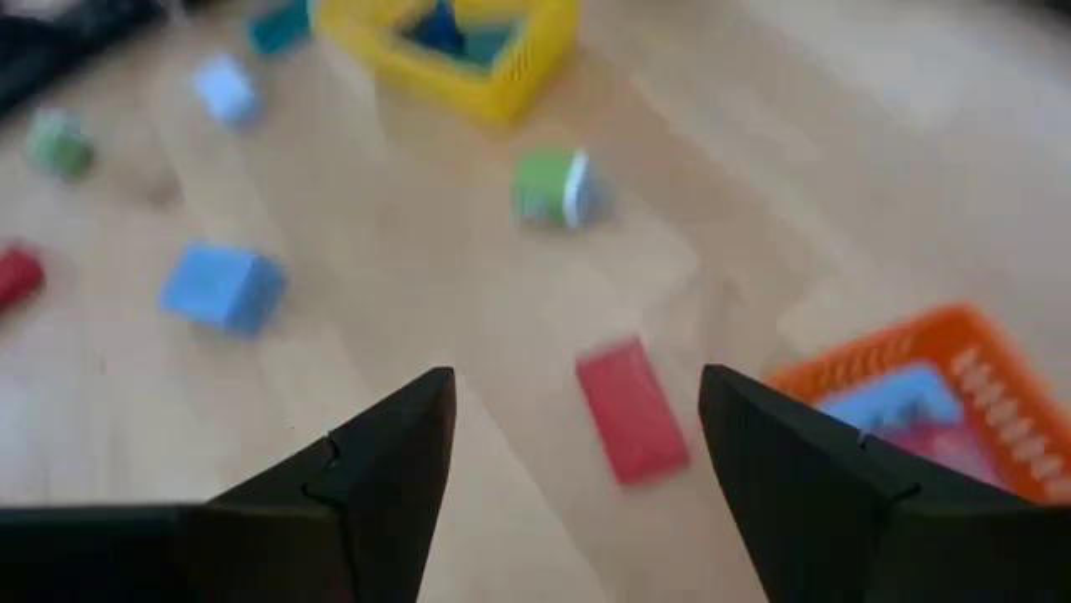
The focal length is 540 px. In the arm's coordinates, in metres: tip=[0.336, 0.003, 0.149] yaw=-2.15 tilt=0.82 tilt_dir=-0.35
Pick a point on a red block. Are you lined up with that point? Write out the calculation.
Red block: pixel (633, 411)
Spot straight below the gripper: (635, 478)
Gap right in the image ~ 0.001 m
Gap up in the image ~ 0.029 m
Image right, in the arm's axes = (cos(yaw), sin(yaw)) = (cos(-2.15), sin(-2.15)) = (-0.547, -0.837)
Image up, in the arm's axes = (-sin(yaw), cos(yaw)) = (0.837, -0.547)
Move = gap right * image right + gap up * image up = 0.001 * (-0.547, -0.837) + 0.029 * (0.837, -0.547) = (0.024, -0.017) m
Goal = tip + move = (0.336, 0.003) + (0.024, -0.017) = (0.360, -0.014) m
Length of the move = sqrt(0.024**2 + (-0.017)**2) = 0.029 m
Lined up (within 0.02 m)? 0.029 >= 0.02, so no
